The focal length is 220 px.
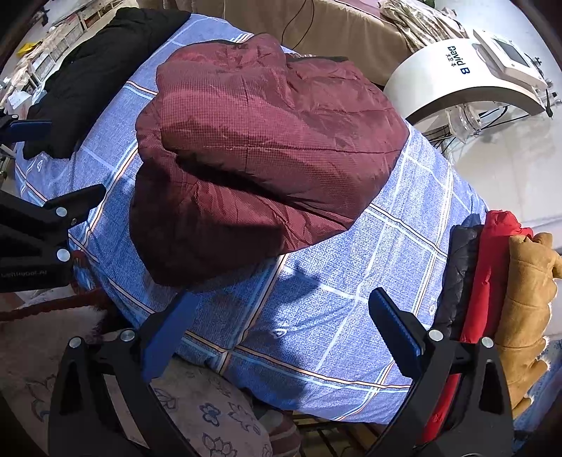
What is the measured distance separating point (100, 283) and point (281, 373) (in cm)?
33.8

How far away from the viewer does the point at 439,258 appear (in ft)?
1.167

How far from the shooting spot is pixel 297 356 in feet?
0.973

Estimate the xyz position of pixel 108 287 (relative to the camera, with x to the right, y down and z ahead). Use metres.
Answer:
(-0.291, 0.095, 0.274)

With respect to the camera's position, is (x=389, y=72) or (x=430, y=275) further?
(x=389, y=72)

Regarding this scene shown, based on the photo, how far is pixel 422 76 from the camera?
0.540 m

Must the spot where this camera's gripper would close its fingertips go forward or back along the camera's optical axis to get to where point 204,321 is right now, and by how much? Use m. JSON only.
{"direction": "forward", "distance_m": 0.155}

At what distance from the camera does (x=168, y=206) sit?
22.5cm

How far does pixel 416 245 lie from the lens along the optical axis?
1.148 ft

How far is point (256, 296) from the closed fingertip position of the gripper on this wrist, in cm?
18.4

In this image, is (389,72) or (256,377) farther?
(389,72)

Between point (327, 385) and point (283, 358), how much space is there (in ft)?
0.325

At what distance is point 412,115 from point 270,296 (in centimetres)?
79.2

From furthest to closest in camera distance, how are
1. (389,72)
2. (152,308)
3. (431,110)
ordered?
(389,72)
(431,110)
(152,308)

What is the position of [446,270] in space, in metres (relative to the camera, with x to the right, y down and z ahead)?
(0.348, 0.082, 0.355)

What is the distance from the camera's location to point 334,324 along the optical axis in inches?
12.26

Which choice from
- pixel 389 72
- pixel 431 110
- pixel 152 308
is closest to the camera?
pixel 152 308

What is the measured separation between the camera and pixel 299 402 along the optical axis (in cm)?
29.0

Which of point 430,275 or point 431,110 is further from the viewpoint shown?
point 431,110

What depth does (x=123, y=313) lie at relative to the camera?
27.4 centimetres

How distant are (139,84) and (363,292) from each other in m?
0.597

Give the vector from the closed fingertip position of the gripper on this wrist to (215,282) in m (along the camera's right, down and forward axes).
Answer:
(-0.092, 0.035, 0.160)

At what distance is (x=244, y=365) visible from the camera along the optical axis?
0.944ft

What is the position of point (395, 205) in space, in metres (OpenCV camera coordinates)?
(0.207, -0.046, 0.354)

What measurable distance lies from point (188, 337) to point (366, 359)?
29.4cm

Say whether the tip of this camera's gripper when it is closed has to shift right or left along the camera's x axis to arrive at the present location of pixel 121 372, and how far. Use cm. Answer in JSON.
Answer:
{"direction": "left", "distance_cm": 4.4}

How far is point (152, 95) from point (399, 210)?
0.528 metres
